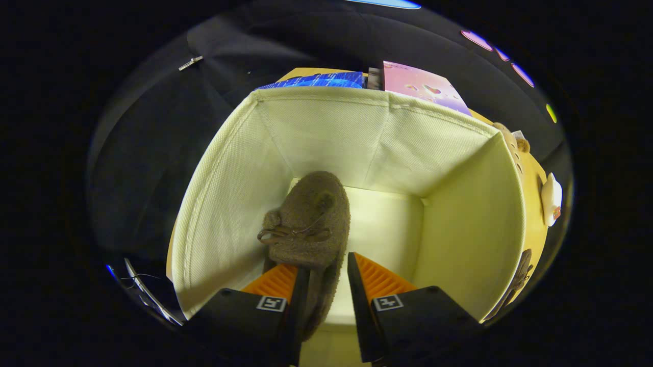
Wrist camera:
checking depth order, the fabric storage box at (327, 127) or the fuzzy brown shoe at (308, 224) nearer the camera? fabric storage box
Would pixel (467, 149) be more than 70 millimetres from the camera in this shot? Yes.
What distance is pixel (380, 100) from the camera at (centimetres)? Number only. 8.5
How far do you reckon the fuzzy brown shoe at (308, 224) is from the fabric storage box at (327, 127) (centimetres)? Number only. 9.6
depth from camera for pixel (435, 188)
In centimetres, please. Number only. 17.4
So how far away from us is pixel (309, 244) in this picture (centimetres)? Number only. 13.1
